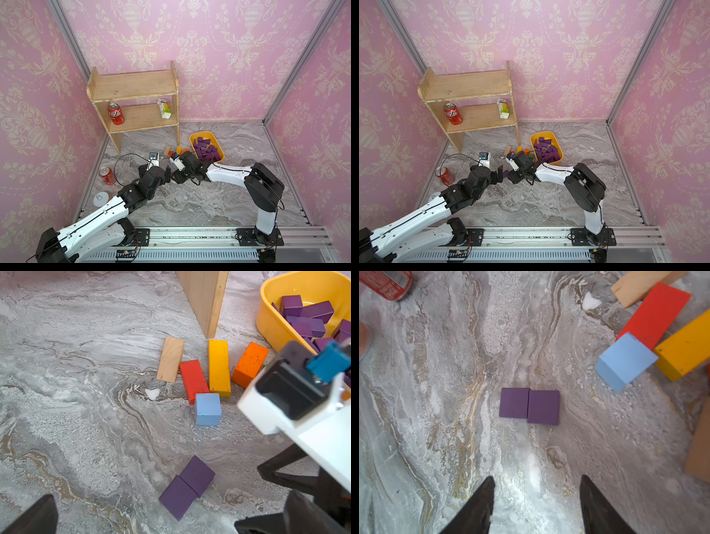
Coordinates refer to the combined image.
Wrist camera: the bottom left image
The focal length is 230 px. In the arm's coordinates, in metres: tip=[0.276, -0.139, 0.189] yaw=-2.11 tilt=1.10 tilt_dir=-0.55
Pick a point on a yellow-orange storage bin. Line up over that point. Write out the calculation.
Yellow-orange storage bin: pixel (345, 293)
Going straight down, the gripper lands at: (166, 533)
Offset right in the image ≈ 0.293 m
Offset up in the image ≈ 0.309 m
Image right, in the arm's axes = (cos(yaw), sin(yaw)) = (cos(-2.11), sin(-2.11)) = (-0.513, -0.858)
Image up, in the arm's axes = (-sin(yaw), cos(yaw)) = (0.858, -0.513)
Move = offset right × image right + offset up × image up = 0.293 × (-0.513, -0.858) + 0.309 × (0.858, -0.513) = (0.115, -0.410) m
New position = tip + move = (0.276, -0.139) + (0.115, -0.410) = (0.391, -0.549) m
Distance to move = √(0.115² + (-0.410)²) = 0.426 m
Lined up already (within 0.02 m)? 0.426 ≥ 0.02, so no
